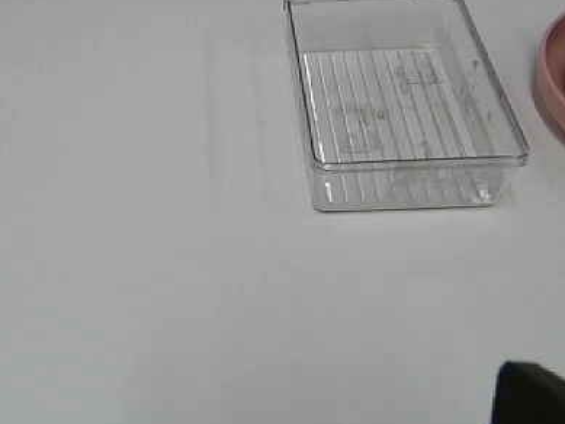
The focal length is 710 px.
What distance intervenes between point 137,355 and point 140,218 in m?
0.102

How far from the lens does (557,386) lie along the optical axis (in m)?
0.110

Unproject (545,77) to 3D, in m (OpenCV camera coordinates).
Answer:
(0.190, -0.098, 0.549)

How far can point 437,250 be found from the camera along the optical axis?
1.516 feet

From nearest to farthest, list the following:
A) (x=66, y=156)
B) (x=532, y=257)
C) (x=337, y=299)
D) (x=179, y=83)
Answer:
(x=337, y=299) → (x=532, y=257) → (x=66, y=156) → (x=179, y=83)

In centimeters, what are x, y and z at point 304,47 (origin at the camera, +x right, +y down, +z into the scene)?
(1.7, -13.4, 59.1)

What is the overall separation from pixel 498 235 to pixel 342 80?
0.584ft

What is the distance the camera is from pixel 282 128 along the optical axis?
0.530 m

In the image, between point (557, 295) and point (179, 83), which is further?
point (179, 83)

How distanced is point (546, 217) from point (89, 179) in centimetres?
30.5

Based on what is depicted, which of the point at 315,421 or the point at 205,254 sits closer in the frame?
the point at 315,421

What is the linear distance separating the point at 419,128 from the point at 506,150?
7.4 centimetres

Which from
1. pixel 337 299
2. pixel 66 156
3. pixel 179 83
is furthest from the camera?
pixel 179 83

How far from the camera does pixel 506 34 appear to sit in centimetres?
62.1

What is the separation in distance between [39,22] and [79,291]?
0.948 ft

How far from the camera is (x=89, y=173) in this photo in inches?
19.23

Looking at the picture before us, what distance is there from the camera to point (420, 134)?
0.533 m

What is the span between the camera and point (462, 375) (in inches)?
15.87

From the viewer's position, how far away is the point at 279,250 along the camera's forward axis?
454 millimetres

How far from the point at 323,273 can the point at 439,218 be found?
0.300 ft

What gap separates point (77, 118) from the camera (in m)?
0.525

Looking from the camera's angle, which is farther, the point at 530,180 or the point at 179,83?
the point at 179,83

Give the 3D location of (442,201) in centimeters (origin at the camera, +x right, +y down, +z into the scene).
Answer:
(10.3, -0.7, 47.9)
